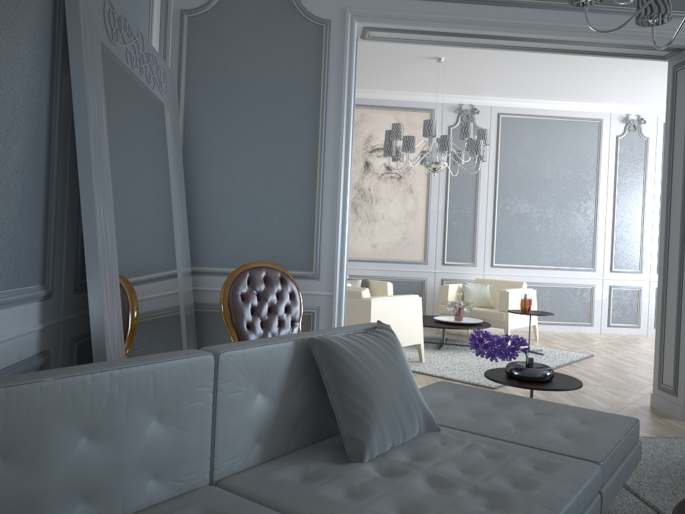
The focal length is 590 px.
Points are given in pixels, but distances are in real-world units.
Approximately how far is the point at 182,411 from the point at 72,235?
36.2 inches

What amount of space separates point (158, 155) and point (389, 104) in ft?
15.4

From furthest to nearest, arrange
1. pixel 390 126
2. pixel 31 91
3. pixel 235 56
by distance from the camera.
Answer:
pixel 390 126, pixel 235 56, pixel 31 91

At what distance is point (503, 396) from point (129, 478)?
1560 millimetres

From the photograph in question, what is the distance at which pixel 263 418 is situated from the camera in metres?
1.55

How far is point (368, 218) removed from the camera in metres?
6.97

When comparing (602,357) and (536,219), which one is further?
(536,219)

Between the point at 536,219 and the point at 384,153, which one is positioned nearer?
the point at 384,153

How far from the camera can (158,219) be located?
2605 millimetres

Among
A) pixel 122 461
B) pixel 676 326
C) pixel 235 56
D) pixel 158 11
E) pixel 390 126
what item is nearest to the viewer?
pixel 122 461

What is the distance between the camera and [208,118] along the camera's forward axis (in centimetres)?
325

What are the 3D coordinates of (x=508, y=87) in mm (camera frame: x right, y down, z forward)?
(1823, -1753, 6531)

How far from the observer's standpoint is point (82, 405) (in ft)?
3.73

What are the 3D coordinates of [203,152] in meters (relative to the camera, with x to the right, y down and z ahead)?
(-0.77, -0.52, 3.25)

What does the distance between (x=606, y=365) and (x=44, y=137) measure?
478cm

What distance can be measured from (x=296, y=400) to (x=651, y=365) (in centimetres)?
456

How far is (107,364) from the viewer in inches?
47.8

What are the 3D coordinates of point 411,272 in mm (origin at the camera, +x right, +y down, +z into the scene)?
(819, 308, 7016)

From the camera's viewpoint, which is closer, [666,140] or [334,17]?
[334,17]

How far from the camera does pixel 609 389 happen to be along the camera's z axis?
4.18m

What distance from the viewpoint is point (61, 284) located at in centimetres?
189

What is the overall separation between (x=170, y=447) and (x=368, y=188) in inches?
229

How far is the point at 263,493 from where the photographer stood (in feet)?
4.43
